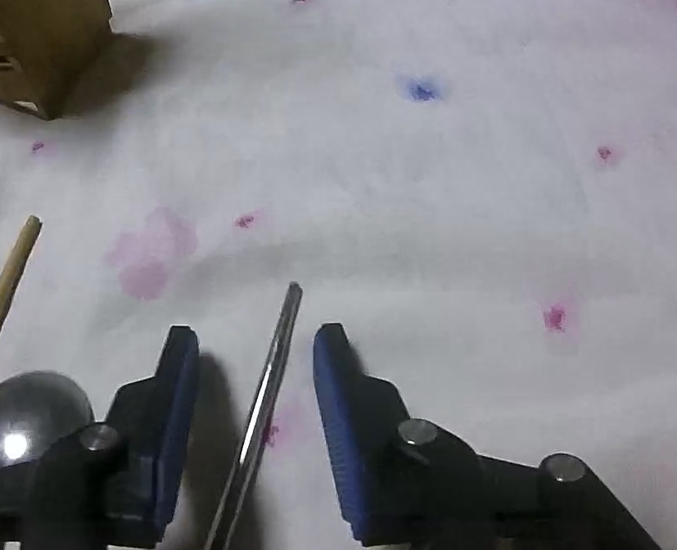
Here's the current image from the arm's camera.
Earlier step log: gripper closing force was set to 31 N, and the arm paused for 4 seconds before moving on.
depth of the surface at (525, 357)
12.7 cm
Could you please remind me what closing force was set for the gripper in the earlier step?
The gripper closing force was set to 31 N.
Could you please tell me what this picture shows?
It shows a two-fingered gripper with blue pads over a white, stained surface, with a thin metal rod between its fingers and a brown wooden-looking object in the top left corner.
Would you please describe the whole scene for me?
Two black gripper fingers with blue inner pads reach in from the bottom of the view, with a slim, shiny metal rod between them. Below them is a white surface marked with pink spots and one blue spot. A brown wooden-looking object sits at the top left, with the end of a tan stick and a rounded, shiny grey object along the left side.
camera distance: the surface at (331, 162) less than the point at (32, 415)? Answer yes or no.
no
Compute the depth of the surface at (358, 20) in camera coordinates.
19.6 cm
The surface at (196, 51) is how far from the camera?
19.0 cm
